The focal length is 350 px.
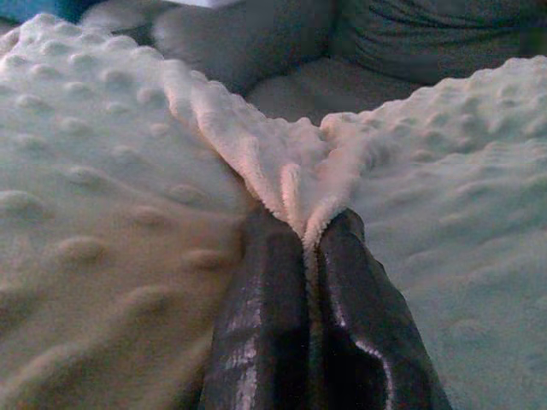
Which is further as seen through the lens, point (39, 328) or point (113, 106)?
point (113, 106)

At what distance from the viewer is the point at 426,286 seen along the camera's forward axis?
0.095 metres

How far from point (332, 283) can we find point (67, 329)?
0.167 feet

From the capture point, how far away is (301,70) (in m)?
0.888

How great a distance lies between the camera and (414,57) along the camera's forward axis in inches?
35.76

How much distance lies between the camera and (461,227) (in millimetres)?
113

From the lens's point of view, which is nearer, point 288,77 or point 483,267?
point 483,267

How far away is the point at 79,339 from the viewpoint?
64 millimetres

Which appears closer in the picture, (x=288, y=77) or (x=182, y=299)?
(x=182, y=299)

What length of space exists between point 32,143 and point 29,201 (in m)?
0.024

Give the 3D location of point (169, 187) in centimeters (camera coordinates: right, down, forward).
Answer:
(-3.1, -0.5, 10.0)

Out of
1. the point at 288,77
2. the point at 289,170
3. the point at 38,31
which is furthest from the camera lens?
the point at 288,77

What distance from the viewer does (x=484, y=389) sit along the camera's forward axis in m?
0.077

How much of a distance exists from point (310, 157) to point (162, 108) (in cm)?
5.9

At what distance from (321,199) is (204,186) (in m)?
0.036

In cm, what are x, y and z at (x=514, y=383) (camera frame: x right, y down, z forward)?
(5.4, 4.1, 7.8)

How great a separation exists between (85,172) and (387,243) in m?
0.088

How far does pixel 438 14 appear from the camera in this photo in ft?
2.830

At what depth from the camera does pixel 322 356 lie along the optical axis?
0.215ft

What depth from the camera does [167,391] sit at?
6.4 centimetres

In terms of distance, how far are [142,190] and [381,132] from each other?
0.116 metres

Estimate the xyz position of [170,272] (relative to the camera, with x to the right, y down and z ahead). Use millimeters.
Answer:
(-24, 16, 79)

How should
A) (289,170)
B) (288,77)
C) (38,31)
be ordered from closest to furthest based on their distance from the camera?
(289,170), (38,31), (288,77)
